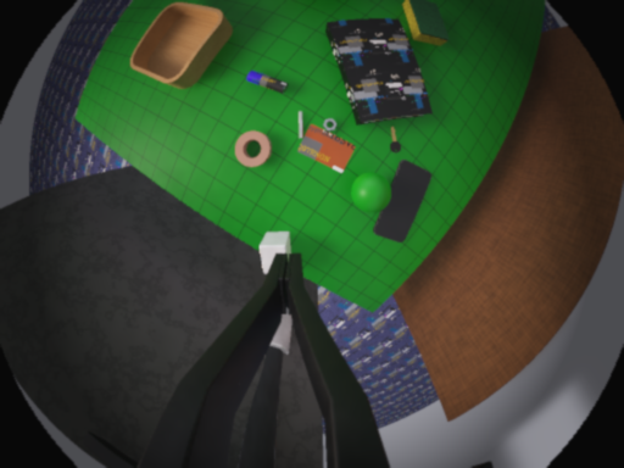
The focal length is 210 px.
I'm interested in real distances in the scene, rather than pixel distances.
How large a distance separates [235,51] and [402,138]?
34.8cm

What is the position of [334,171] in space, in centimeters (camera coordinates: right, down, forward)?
(3.9, -10.9, 34.3)

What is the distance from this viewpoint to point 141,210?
0.558 meters

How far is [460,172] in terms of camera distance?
13.20 inches

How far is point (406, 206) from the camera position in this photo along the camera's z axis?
0.357 m

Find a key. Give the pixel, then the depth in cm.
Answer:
[395,143], 31.9 cm

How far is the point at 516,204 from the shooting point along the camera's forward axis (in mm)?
366

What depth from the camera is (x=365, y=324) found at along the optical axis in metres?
1.590

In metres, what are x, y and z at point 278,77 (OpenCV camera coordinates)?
(-0.057, -0.268, 0.278)

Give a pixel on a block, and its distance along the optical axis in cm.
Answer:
(273, 245), 32.8 cm

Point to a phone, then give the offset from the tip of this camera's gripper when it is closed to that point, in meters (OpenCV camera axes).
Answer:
(402, 201), offset (0.180, -0.079, 0.250)

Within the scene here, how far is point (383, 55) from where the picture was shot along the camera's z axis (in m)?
0.231

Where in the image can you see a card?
(326,148)

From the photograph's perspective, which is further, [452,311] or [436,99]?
[452,311]

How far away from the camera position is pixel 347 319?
1.562m

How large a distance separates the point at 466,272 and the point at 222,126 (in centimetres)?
67.5

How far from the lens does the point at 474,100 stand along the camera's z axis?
0.892 feet

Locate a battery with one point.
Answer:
(267,82)

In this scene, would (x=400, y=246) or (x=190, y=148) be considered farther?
(x=400, y=246)

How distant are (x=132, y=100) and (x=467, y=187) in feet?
2.531

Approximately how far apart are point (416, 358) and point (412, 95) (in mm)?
2550

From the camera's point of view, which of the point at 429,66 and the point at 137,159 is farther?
the point at 137,159

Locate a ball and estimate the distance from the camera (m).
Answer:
(371,193), 0.292 m
